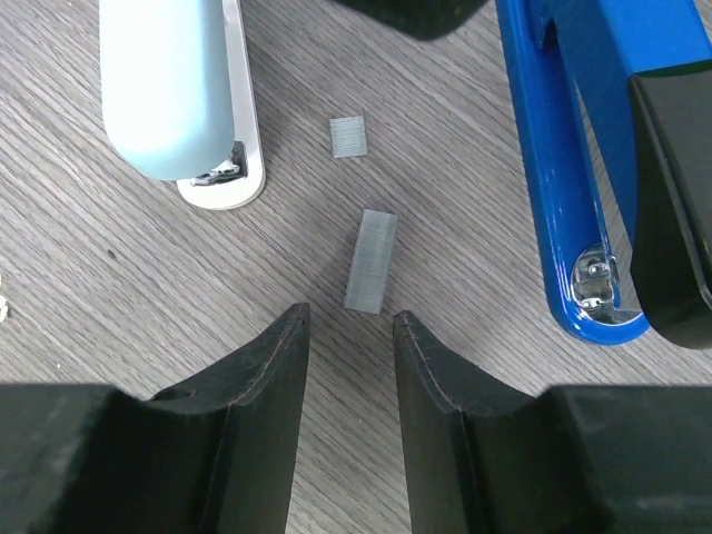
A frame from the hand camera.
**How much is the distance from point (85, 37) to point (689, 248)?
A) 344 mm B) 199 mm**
B

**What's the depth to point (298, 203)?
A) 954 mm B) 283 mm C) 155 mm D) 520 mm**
C

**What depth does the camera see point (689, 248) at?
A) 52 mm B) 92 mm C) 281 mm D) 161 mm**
B

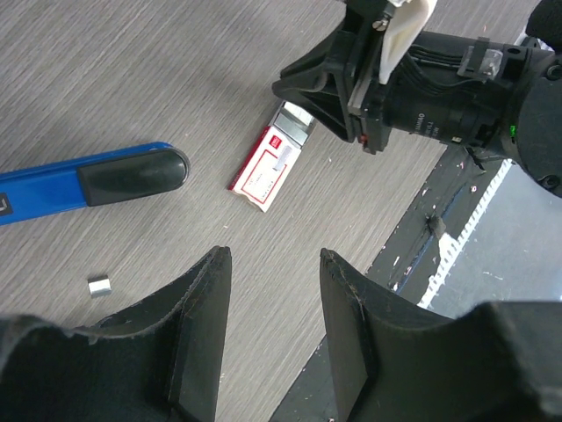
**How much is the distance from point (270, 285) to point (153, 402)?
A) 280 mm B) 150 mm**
A

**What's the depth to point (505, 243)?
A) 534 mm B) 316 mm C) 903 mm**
A

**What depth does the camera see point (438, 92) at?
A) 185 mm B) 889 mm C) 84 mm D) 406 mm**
A

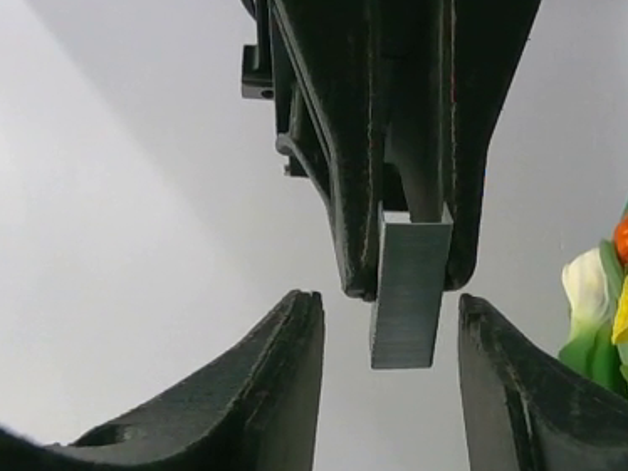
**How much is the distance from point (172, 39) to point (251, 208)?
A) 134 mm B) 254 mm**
B

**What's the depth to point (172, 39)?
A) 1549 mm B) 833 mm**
B

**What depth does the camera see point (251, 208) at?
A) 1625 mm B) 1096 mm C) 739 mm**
C

